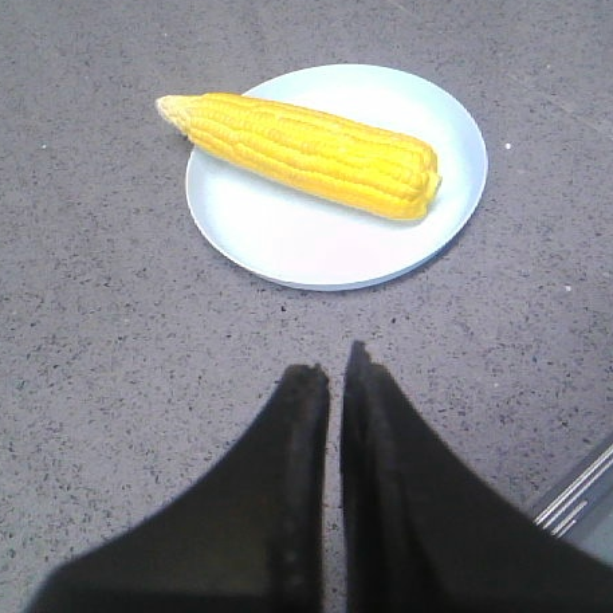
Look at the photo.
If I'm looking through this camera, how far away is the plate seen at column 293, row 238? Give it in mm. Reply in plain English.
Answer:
From the lens, the plate seen at column 293, row 238 is about 386 mm away.
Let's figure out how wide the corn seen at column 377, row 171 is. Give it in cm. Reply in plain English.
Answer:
Edge to edge, the corn seen at column 377, row 171 spans 4.3 cm.
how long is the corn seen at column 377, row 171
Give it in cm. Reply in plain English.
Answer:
Measured along its longest side, the corn seen at column 377, row 171 is about 18.1 cm.
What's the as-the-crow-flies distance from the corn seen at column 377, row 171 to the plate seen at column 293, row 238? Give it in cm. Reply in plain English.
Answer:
Taking depth into account, the corn seen at column 377, row 171 and the plate seen at column 293, row 238 are 6.6 cm apart.
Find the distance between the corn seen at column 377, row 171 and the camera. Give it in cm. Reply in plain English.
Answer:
The distance from the camera to the corn seen at column 377, row 171 is 35.7 cm.
